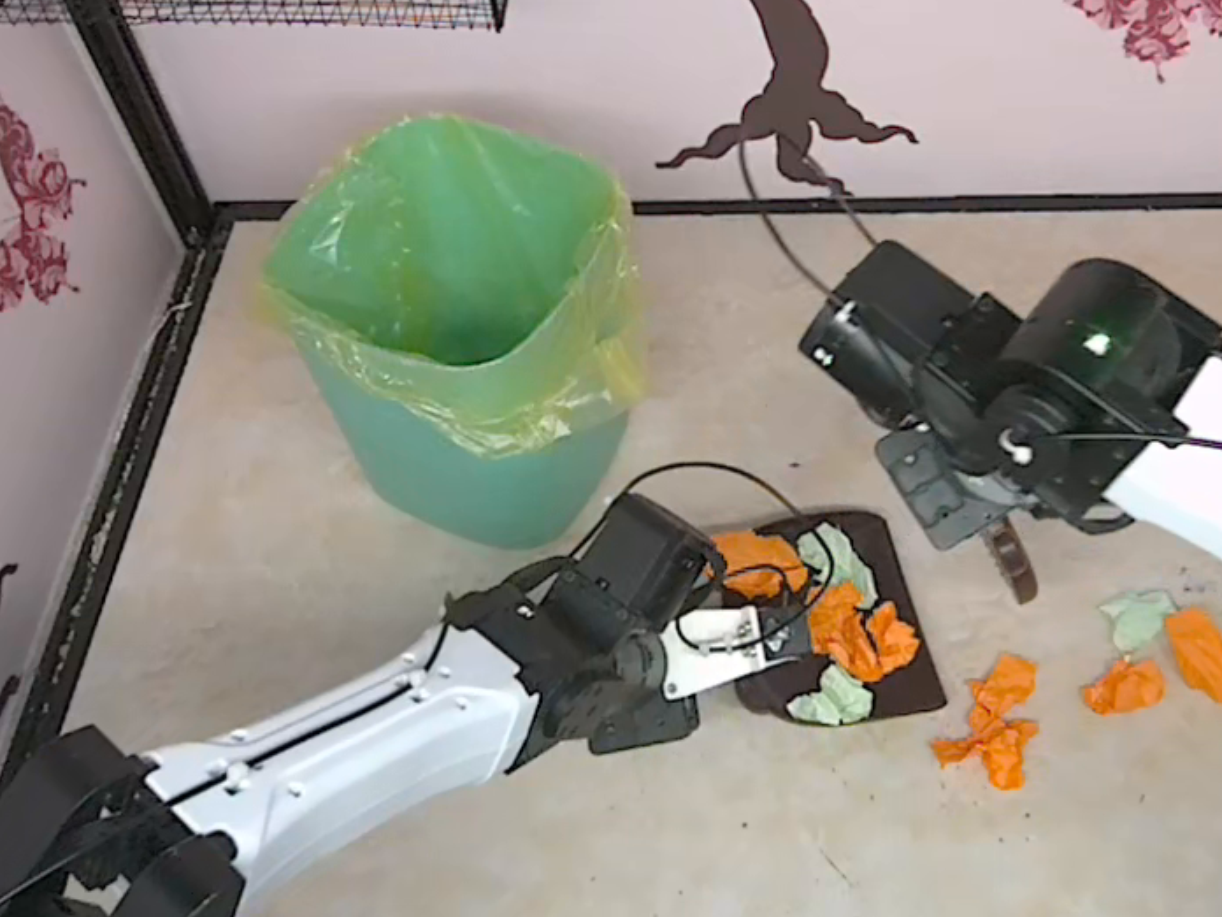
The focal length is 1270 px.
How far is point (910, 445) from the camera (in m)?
0.65
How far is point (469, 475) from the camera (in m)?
0.84
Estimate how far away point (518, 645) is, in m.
0.62
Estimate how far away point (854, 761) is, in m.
0.90
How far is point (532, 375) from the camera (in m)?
0.80
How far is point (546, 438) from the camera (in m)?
0.84
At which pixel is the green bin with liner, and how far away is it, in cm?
(460, 299), 107.5 cm
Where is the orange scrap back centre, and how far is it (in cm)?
(994, 698), 90.1 cm
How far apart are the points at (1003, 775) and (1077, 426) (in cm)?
49.6
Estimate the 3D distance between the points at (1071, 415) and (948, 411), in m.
0.06
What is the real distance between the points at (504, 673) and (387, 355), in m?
0.27
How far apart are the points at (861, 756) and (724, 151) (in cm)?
58.9
